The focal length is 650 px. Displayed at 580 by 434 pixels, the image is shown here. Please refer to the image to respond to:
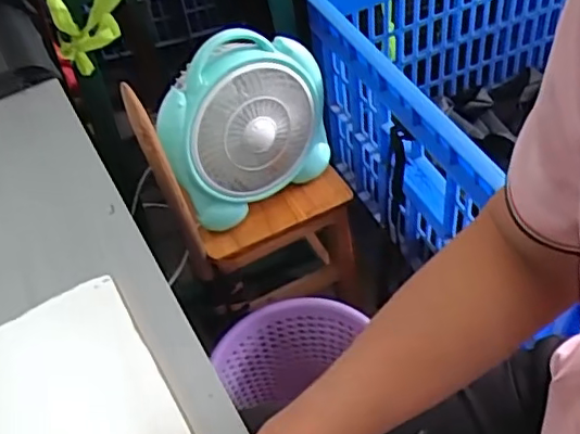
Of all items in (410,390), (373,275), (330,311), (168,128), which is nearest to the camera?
(410,390)

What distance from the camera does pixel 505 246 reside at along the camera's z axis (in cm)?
39.9

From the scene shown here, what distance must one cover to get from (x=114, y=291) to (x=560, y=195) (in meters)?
0.309

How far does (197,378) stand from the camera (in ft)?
1.401

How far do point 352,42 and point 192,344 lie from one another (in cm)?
59.3

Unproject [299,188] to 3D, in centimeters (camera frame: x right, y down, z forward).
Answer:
(1.3, -4.2, 94.5)

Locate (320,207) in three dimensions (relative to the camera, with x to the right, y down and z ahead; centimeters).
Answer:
(4.3, -1.3, 91.7)

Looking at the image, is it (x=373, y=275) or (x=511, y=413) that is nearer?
(x=511, y=413)

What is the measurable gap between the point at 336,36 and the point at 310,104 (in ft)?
0.449

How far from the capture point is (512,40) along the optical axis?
123.4 cm

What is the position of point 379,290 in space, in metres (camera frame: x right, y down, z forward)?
(0.159, 0.130, 1.165)

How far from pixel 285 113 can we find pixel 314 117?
6.5 cm

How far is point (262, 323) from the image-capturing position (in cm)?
99.8

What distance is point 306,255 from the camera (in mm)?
1321

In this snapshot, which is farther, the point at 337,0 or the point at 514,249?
the point at 337,0

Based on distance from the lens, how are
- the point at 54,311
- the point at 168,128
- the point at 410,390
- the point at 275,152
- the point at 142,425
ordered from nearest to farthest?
the point at 410,390
the point at 142,425
the point at 54,311
the point at 168,128
the point at 275,152

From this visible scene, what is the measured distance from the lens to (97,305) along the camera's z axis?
467 millimetres

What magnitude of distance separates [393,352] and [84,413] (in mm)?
201

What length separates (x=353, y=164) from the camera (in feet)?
3.805

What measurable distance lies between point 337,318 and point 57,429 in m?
0.622

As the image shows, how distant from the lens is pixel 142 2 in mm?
1521

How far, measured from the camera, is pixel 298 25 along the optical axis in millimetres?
1096

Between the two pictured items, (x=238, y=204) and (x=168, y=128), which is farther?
(x=238, y=204)
